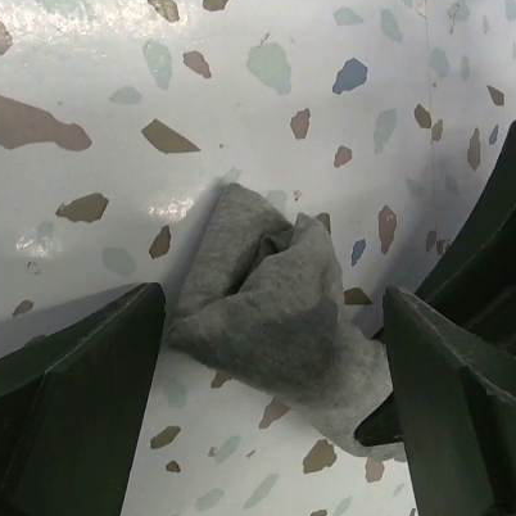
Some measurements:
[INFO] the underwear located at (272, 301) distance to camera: 14.7 cm.
